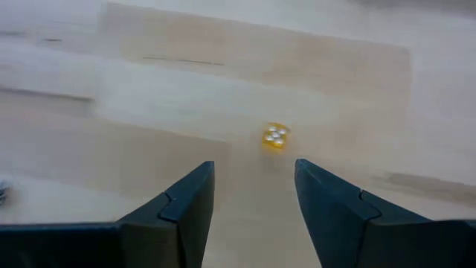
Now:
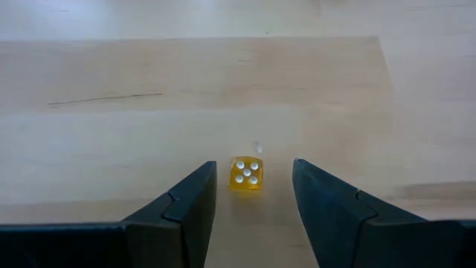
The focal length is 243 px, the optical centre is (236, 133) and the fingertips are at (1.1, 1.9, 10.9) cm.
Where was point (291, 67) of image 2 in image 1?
[329, 62]
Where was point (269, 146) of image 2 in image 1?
[294, 121]
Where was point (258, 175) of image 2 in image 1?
[284, 138]
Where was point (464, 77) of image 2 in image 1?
out of view
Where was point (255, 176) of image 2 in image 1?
[281, 138]
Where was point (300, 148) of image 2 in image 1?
[315, 129]
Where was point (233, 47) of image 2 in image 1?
[287, 37]
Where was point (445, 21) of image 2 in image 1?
out of view
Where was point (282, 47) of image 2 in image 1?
[327, 44]
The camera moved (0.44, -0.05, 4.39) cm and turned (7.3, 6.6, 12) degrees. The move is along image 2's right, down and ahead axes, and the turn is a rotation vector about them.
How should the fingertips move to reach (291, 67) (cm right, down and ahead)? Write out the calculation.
Same point in image 1: (329, 62)
Lens distortion: small
Corrected for the turn = (329, 62) rotated by (-7.3, -6.6, -12) degrees = (284, 82)
Shift in y = 82 − 67 = 15 px
Pixels from centre = 82 − 133 = -51 px
Depth = (focal length × move down − pixels from centre × move ahead) / shift = (243 × (-0.05) − (-51) × 4.39) / 15 = (-12.15 − (-223.89)) / 15 = 211.74 / 15 = 14.1 cm
Right of the camera = (x − centre x) × depth / focal length = (291 − 236) × 14.1 / 243 = 3.2 cm
Down from the camera = (y − centre y) × depth / focal length = (67 − 133) × 14.1 / 243 = -3.8 cm
From the fingertips = (right, down, depth) − fingertips = (3.2, -3.8, 14.1) − (1.1, 1.9, 10.9) = (2.1, -5.7, 3.2) cm
Between the fingers? no
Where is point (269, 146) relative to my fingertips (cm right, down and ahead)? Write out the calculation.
Same point in image 1: (294, 121)
Lens distortion: small
Corrected for the turn = (294, 121) rotated by (-7.3, -6.6, -12) degrees = (265, 143)
Shift in x = 265 − 269 = -4 px, too small to triangulate
Depth ≈ 12.2 cm
Right of the camera = (x − centre x) × depth / focal length = (269 − 236) × 12.2 / 243 = 1.7 cm
Down from the camera = (y − centre y) × depth / focal length = (146 − 133) × 12.2 / 243 = 0.7 cm
From the fingertips = (right, down, depth) − fingertips = (1.7, 0.7, 12.2) − (1.1, 1.9, 10.9) = (0.6, -1.2, 1.3) cm
Between the fingers? no
